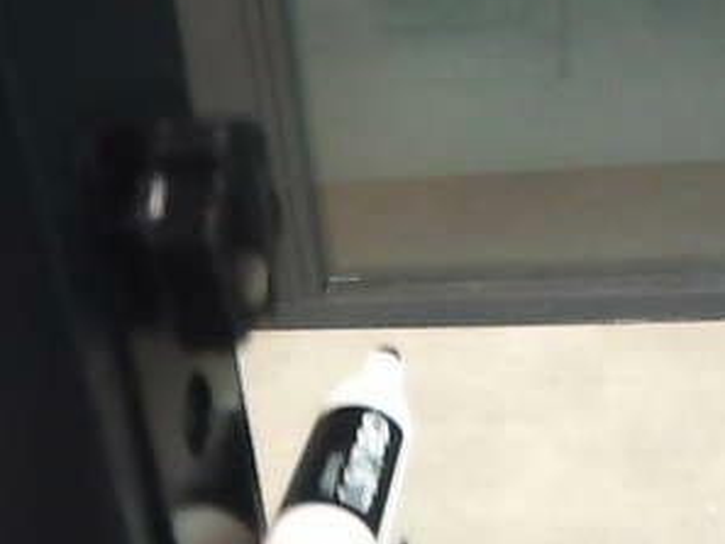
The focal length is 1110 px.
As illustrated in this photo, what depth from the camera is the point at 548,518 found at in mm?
1404

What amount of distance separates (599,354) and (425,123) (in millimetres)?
457

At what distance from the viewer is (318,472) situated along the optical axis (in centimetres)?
14.4

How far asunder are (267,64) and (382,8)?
19.7cm

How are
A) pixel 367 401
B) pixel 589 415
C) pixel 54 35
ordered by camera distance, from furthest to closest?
pixel 589 415 → pixel 367 401 → pixel 54 35

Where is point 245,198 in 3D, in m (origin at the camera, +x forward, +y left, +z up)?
(0.104, 0.011, 0.007)

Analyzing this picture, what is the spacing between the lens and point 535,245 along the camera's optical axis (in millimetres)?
1852

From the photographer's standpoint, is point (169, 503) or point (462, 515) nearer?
point (169, 503)

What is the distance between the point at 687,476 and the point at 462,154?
62.7 centimetres

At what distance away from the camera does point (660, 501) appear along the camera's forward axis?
55.75 inches

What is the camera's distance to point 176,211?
0.321 ft

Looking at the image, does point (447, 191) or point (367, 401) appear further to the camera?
point (447, 191)

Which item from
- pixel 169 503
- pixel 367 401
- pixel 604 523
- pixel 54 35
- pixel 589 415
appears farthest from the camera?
pixel 589 415

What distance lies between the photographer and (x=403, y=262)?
1896 millimetres

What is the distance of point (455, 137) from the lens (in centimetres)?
178.9

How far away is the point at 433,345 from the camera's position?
5.970 feet

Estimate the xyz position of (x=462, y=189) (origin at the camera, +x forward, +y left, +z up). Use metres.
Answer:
(1.825, -0.164, 0.136)

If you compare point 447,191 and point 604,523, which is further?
point 447,191

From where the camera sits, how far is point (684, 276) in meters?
1.828

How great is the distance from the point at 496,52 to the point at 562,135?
17.1 centimetres

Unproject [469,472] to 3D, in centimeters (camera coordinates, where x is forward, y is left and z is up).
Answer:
(150.3, -14.5, -27.0)

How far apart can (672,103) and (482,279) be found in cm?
41.9
